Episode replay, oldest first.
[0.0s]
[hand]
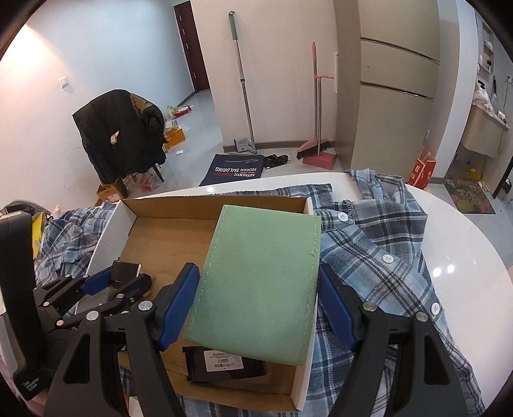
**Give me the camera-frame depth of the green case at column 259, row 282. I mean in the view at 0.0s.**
approx. 0.109 m

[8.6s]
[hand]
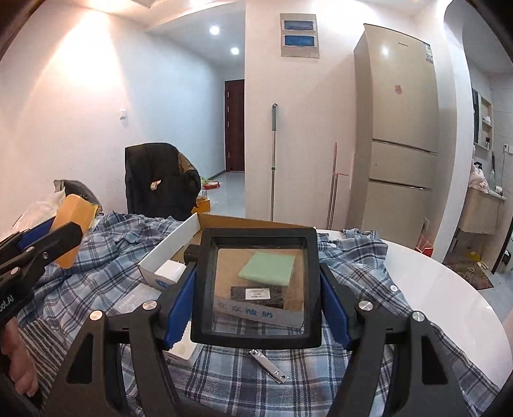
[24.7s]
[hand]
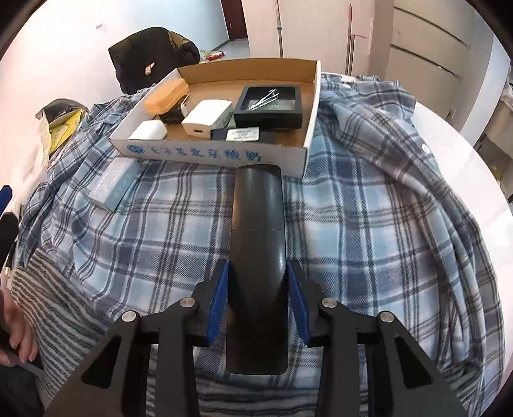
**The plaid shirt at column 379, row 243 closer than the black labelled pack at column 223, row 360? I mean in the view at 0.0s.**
no

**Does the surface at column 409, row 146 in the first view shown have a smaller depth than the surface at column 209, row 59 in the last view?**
yes

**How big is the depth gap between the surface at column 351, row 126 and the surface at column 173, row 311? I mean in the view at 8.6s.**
approx. 1.332 m

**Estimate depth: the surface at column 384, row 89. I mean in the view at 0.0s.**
approx. 0.742 m

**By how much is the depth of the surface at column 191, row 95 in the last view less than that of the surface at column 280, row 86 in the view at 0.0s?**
0.960 m

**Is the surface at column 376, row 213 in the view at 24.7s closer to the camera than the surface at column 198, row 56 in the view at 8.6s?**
yes

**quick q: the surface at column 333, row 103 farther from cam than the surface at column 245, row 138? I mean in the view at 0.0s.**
no

